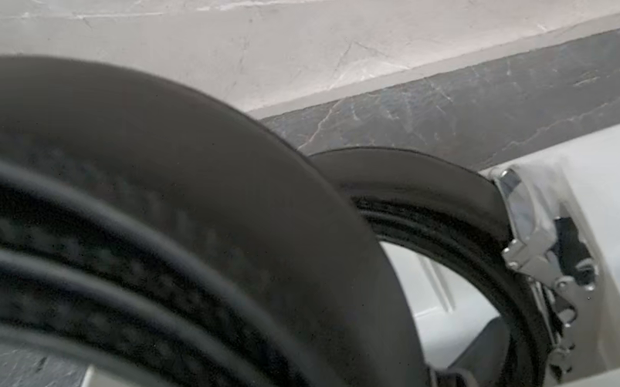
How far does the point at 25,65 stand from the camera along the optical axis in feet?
0.244

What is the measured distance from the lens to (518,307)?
6.91 inches

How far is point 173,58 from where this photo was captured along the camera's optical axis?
1.452ft

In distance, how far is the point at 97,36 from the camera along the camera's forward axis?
1.448 feet

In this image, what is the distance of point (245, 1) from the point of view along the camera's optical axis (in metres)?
0.396

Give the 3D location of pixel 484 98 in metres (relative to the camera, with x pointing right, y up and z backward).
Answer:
(0.119, 0.060, -0.333)

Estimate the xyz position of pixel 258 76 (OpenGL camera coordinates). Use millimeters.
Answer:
(-38, 91, -441)

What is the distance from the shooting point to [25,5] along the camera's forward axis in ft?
1.424

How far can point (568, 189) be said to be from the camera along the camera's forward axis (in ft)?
0.623

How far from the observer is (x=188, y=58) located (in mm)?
440

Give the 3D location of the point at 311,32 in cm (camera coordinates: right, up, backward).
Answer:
(0.4, 11.7, -40.4)

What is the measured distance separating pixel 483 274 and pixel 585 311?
40 millimetres

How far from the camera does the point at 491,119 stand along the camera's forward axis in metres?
0.318
